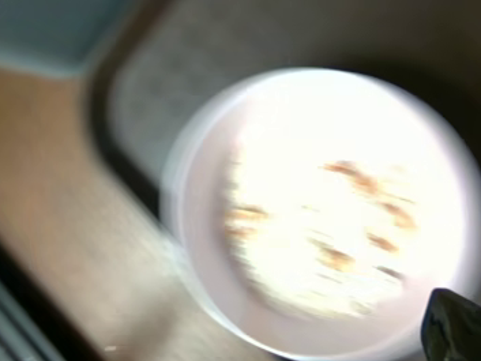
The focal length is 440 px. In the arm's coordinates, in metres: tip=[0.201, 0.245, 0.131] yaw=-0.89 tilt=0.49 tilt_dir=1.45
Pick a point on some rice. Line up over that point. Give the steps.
Rice: at (314, 228)
Spot straight below the gripper: (290, 216)
Gap right in the picture ≈ 0.010 m
Gap up in the picture ≈ -0.005 m
Picture right, in the arm's axes = (cos(yaw), sin(yaw)) = (cos(-0.89), sin(-0.89)) = (0.629, -0.777)
Picture up, in the arm's axes = (-sin(yaw), cos(yaw)) = (0.777, 0.629)
Move = gap right × picture right + gap up × picture up = 0.010 × (0.629, -0.777) + (-0.005) × (0.777, 0.629) = (0.002, -0.011) m
Target = tip + move = (0.201, 0.245) + (0.002, -0.011) = (0.203, 0.234) m
Length of the move = √(0.002² + (-0.011)²) = 0.011 m
Already lined up (within 0.02 m)? 0.011 < 0.02, so yes
